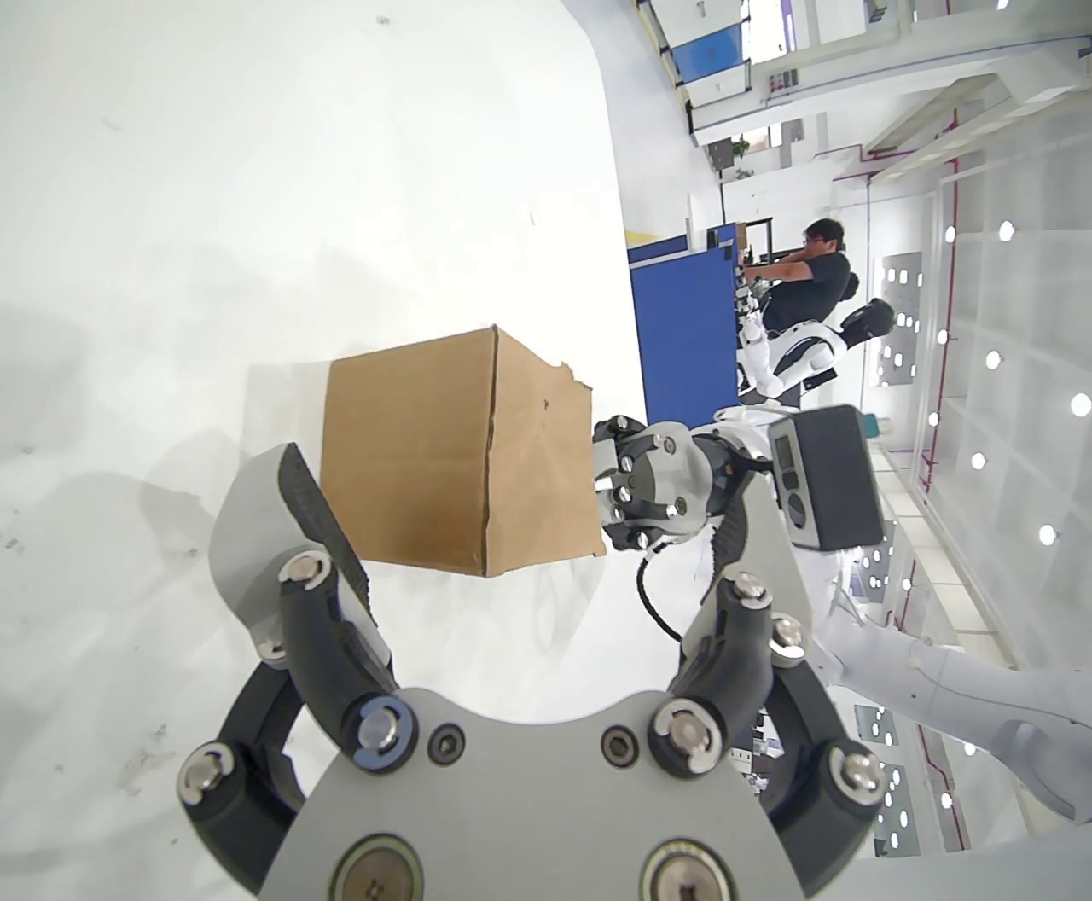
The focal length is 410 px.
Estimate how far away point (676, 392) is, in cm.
112.5
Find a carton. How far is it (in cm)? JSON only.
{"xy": [452, 462], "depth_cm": 13.2}
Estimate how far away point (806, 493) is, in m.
0.185
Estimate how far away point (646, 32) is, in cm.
357.0
